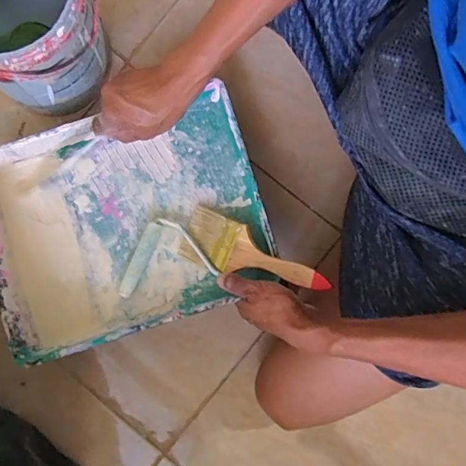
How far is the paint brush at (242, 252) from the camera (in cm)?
48.6
